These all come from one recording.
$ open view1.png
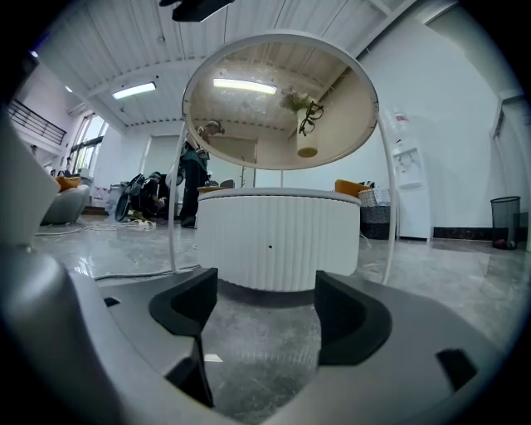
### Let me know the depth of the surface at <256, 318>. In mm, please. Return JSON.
{"result_mm": 158}

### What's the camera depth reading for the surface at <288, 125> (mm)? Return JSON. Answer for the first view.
{"result_mm": 357}

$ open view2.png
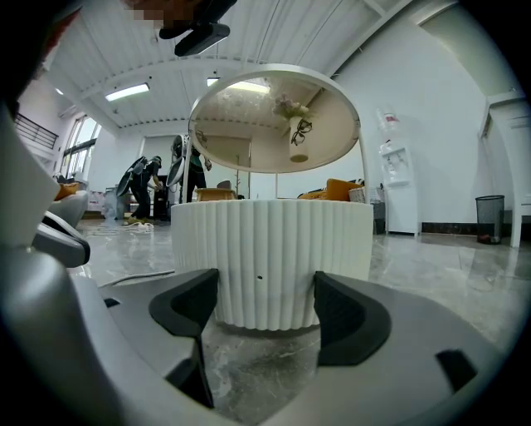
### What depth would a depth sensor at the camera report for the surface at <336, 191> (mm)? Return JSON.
{"result_mm": 1193}

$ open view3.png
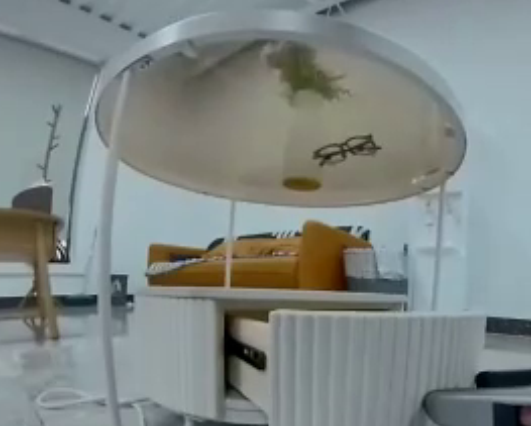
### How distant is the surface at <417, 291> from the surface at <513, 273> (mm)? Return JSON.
{"result_mm": 608}

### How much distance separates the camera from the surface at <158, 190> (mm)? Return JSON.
{"result_mm": 3490}

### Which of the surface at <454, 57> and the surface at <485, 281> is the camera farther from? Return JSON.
{"result": "surface at <454, 57>"}

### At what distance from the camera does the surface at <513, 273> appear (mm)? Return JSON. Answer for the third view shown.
{"result_mm": 1327}

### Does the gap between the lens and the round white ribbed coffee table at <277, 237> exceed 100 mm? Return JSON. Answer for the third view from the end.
{"result": true}

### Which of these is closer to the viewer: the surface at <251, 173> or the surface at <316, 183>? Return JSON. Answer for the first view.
{"result": "surface at <316, 183>"}

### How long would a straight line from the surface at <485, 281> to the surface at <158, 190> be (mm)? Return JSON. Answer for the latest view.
{"result_mm": 3218}

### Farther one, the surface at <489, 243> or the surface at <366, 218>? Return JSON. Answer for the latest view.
{"result": "surface at <366, 218>"}

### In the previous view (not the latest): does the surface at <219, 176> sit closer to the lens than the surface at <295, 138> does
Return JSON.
{"result": false}

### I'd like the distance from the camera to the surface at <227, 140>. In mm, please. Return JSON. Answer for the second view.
{"result_mm": 415}

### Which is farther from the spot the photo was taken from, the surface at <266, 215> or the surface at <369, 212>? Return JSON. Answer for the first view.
{"result": "surface at <369, 212>"}

